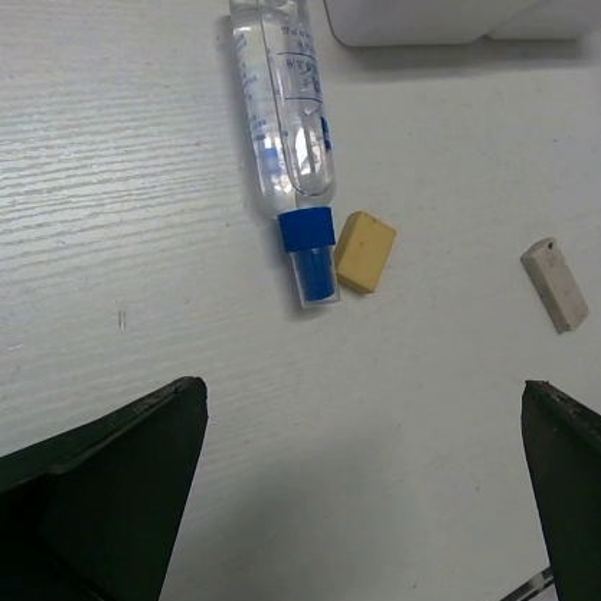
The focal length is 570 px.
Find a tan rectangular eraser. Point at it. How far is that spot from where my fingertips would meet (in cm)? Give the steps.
Where the fingertips would meet: at (360, 392), depth ≈ 14.9 cm
Tan rectangular eraser: at (365, 244), depth ≈ 25.9 cm
Forward = object depth - fingertip depth = 25.9 - 14.9 = 11.0 cm
Right of the fingertips ≈ -0.2 cm
Down from the fingertips ≈ -5.5 cm
Straight-line distance = √(forward² + right² + down²) = √(11.0² + (-0.2)² + (-5.5)²) = 12.3 cm
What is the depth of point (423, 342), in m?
0.291
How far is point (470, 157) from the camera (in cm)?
30.8
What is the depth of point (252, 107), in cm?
22.7
